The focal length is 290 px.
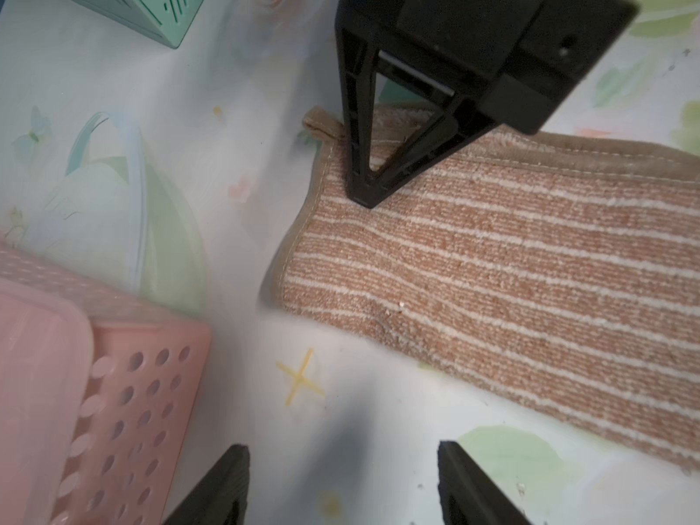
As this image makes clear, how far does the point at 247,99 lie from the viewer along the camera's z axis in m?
0.198

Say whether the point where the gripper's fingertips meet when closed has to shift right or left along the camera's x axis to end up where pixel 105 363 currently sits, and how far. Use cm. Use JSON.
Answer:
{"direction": "left", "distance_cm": 9.3}

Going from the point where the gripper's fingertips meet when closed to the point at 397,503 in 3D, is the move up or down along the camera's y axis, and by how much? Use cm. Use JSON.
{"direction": "down", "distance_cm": 5.8}

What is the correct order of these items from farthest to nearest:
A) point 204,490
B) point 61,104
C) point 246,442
point 61,104 > point 246,442 > point 204,490

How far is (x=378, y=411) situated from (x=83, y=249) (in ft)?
0.778

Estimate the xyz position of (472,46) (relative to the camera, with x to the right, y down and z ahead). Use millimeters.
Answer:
(31, -50, 76)

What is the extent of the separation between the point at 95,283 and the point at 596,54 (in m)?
0.270

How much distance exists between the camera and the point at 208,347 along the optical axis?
0.174m

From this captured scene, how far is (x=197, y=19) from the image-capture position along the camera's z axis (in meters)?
0.218

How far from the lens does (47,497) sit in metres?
0.101

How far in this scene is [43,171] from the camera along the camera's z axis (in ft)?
0.783

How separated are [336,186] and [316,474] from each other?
14.8 cm

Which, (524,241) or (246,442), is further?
(246,442)

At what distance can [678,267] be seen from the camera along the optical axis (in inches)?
4.99

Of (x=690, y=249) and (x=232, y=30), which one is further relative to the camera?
(x=232, y=30)

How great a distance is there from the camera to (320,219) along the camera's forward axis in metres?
0.170

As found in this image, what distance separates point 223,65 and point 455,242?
0.635 feet

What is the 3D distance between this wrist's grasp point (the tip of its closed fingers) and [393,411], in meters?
0.061

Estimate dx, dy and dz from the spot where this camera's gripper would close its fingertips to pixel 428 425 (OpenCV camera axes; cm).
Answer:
(4.0, 2.2, 4.9)

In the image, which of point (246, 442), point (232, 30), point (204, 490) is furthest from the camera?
point (232, 30)

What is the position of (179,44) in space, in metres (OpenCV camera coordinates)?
(-0.125, -0.148, 0.218)

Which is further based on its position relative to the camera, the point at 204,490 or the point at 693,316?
the point at 693,316

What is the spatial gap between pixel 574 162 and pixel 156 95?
0.271 meters

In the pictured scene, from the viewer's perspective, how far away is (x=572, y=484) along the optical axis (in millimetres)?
126

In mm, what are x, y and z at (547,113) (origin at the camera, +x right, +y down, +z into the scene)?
(54, -38, 83)

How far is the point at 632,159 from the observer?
13.7 cm

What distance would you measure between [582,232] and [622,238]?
0.016 m
